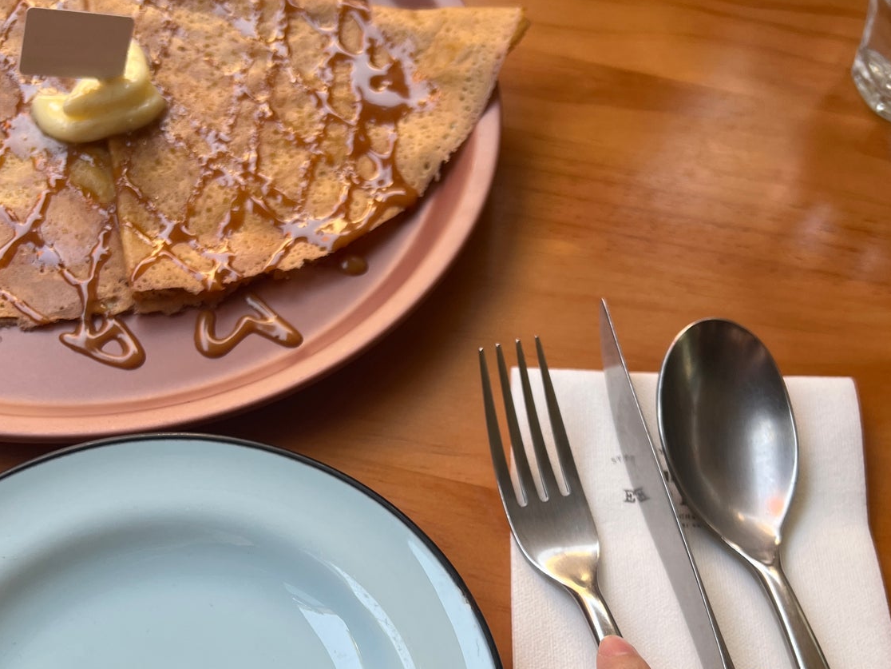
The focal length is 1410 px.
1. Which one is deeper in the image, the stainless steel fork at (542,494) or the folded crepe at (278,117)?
The more distant is the folded crepe.
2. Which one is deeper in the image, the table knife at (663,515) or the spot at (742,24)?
The more distant is the spot at (742,24).
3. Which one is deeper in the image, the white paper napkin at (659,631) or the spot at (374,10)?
The more distant is the spot at (374,10).
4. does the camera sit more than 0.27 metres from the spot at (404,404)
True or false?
true
